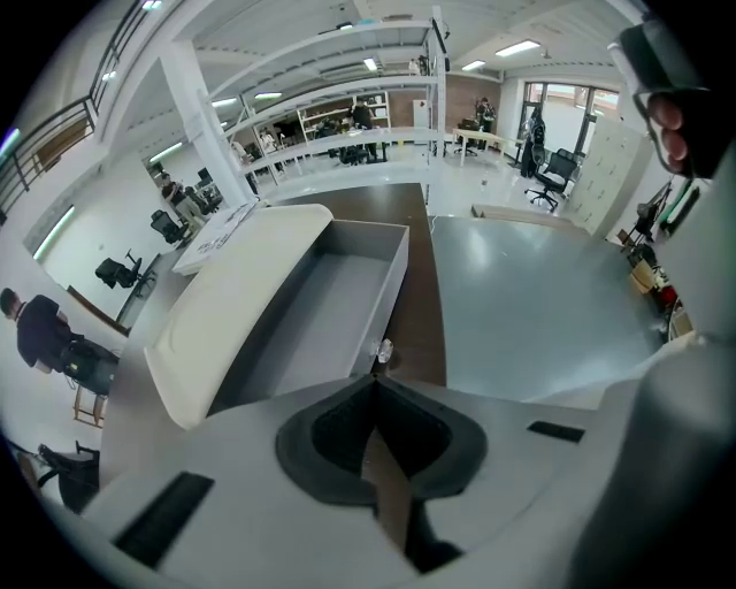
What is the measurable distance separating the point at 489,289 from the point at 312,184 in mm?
2112

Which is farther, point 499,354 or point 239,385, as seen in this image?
point 499,354

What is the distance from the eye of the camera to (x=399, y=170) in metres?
1.635

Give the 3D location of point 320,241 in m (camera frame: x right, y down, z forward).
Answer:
(-0.072, -0.075, 0.236)

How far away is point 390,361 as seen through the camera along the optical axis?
15.9cm

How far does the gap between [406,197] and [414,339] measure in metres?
0.309

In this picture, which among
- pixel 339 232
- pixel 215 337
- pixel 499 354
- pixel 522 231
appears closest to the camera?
pixel 215 337

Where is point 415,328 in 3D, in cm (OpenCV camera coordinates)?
(4.7, 3.7, 17.5)

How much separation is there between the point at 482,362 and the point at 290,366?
0.988 metres

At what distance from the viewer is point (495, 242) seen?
136.6 cm

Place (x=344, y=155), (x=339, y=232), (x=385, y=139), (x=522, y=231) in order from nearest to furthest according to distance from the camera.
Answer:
(x=339, y=232)
(x=385, y=139)
(x=522, y=231)
(x=344, y=155)

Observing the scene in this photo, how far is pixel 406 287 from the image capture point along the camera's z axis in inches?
8.11

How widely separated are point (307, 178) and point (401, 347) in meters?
2.526

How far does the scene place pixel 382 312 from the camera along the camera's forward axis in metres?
0.148

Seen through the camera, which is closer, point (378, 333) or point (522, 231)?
point (378, 333)

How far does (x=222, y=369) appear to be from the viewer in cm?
10.0

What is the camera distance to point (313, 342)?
173 millimetres

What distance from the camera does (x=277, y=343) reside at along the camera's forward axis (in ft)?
0.575

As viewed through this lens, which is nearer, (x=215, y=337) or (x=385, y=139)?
(x=215, y=337)

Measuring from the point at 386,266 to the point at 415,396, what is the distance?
0.540 feet

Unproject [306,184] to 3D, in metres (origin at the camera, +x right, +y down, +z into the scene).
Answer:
(-0.786, -1.333, 1.853)

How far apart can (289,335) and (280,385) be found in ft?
0.180

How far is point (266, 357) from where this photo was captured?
167 millimetres
